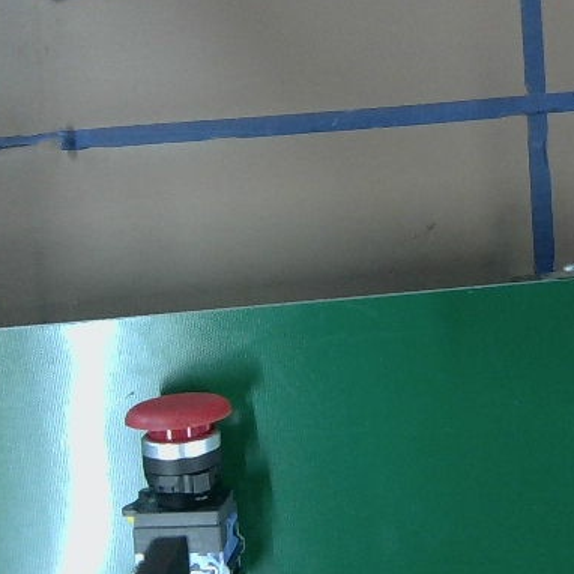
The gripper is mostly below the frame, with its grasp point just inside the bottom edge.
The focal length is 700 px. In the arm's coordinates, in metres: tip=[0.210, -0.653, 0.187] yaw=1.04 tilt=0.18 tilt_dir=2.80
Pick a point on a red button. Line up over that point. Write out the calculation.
Red button: at (178, 492)
Spot straight below the gripper: (389, 460)
Error right in the image ≈ -0.081 m
Error up in the image ≈ -0.008 m
Image right, in the arm's axes = (cos(yaw), sin(yaw)) = (cos(1.04), sin(1.04)) = (0.506, 0.862)
Image up, in the arm's axes = (-sin(yaw), cos(yaw)) = (-0.862, 0.506)
Move = error right · image right + error up · image up = -0.081 · (0.506, 0.862) + (-0.008) · (-0.862, 0.506) = (-0.034, -0.074) m
New position = tip + move = (0.210, -0.653) + (-0.034, -0.074) = (0.176, -0.727) m
Distance to move = √((-0.034)² + (-0.074)²) = 0.081 m
Lined up before the move (within 0.02 m)? 0.081 ≥ 0.02, so no
